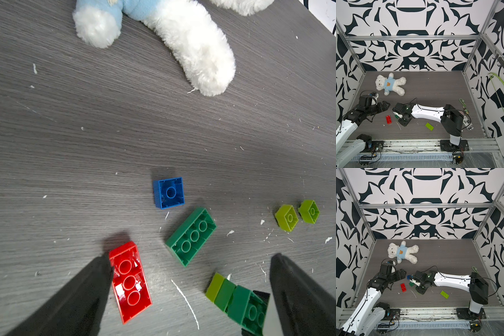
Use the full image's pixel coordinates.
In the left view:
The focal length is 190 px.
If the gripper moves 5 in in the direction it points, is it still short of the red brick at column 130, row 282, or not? No.
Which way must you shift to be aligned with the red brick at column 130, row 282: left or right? Left.
